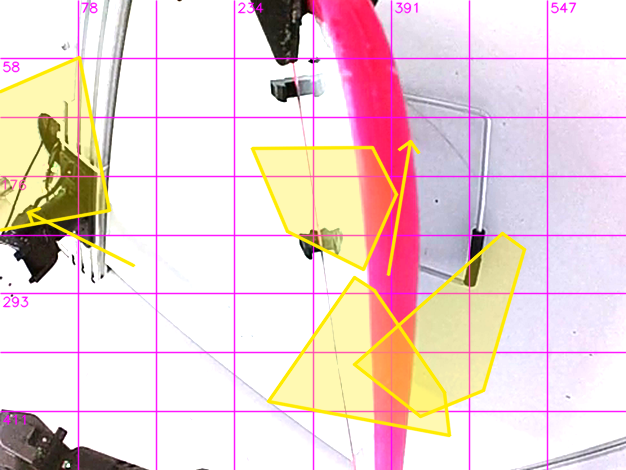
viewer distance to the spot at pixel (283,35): 8 centimetres
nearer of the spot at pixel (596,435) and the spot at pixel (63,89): the spot at pixel (596,435)
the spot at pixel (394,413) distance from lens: 6 centimetres
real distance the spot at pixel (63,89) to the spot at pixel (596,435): 78 centimetres
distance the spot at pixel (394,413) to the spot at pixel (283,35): 7 centimetres
